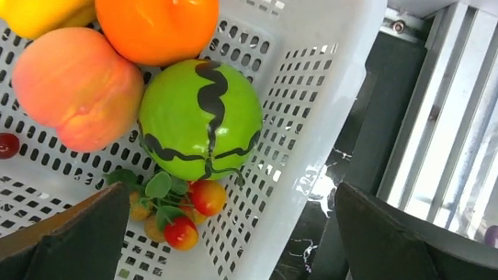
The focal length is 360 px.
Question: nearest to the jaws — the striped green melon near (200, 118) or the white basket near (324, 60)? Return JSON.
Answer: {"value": "striped green melon"}

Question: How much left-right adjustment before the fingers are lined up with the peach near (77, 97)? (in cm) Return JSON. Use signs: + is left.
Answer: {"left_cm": 9.2}

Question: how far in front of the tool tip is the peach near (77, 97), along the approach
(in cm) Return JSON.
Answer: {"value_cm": 7.7}

